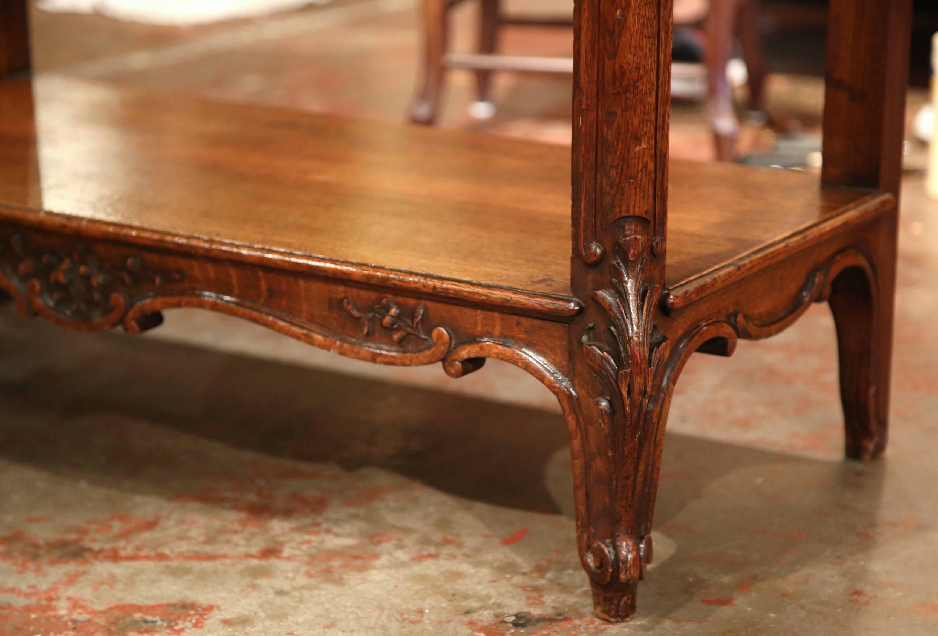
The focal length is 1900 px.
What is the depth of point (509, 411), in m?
1.856
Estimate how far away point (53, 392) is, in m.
1.899
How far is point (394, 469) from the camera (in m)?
1.707
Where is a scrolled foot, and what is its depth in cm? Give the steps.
Pixel: (617, 574)
Opposite edges: (606, 620), (628, 535)
Apparent span = √((628 − 606)² + (620 − 535)²) = 88 px
Real span ≈ 6.5 cm
Distance = focal length × real span ÷ apparent span = 1900 × 6.5 ÷ 88 = 140.3 cm
